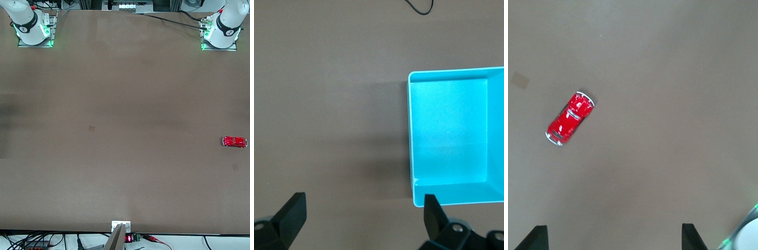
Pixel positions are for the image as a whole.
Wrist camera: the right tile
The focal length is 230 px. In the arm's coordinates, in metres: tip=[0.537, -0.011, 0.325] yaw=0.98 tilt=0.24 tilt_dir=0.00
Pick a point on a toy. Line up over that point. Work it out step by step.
Toy: at (571, 117)
Where the gripper would land: (603, 127)
Error right in the picture ~ -0.062 m
Error up in the picture ~ 0.030 m
Picture right, in the arm's axes = (cos(yaw), sin(yaw)) = (cos(0.98), sin(0.98)) = (0.557, 0.830)
Picture up, in the arm's axes = (-sin(yaw), cos(yaw)) = (-0.830, 0.557)
Move = error right * picture right + error up * picture up = -0.062 * (0.557, 0.830) + 0.030 * (-0.830, 0.557) = (-0.059, -0.035) m
New position = tip + move = (0.537, -0.011) + (-0.059, -0.035) = (0.478, -0.046) m
Distance to move = sqrt((-0.059)**2 + (-0.035)**2) = 0.069 m
Lined up before the move (within 0.02 m)? 0.069 >= 0.02, so no
